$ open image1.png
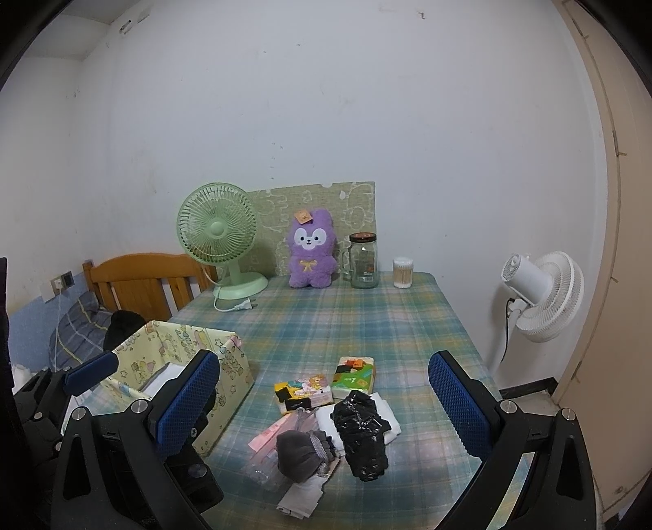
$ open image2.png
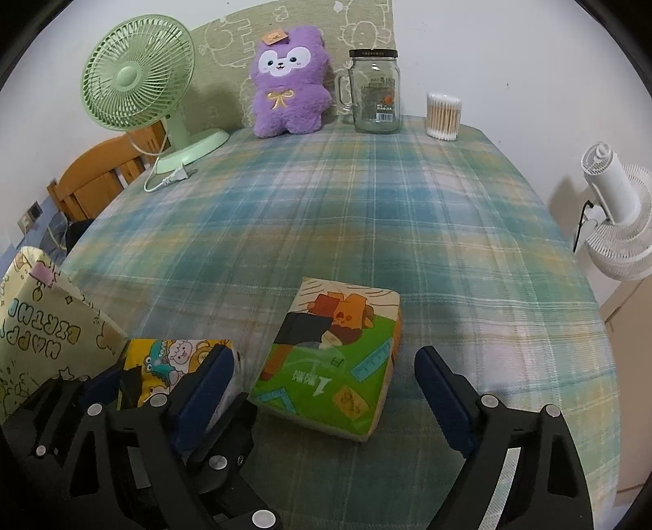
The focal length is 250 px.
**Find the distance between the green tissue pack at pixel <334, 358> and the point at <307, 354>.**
~1.2 centimetres

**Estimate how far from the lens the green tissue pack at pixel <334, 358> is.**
~10.1 centimetres

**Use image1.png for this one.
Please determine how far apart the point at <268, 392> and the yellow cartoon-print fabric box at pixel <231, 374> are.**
~7.4 centimetres

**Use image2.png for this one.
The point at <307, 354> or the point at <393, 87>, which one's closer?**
The point at <307, 354>

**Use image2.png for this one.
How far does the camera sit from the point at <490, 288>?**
~14.0 centimetres

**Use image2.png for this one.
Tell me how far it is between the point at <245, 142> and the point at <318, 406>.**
~43.5 centimetres

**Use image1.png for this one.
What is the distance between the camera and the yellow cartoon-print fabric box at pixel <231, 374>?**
~30.2 centimetres

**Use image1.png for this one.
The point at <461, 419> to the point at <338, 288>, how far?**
~61.6 centimetres

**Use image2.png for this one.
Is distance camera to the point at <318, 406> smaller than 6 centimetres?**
Nope

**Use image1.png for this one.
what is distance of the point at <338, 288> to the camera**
~68.7 centimetres

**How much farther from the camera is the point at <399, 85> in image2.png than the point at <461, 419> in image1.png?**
20.1 centimetres

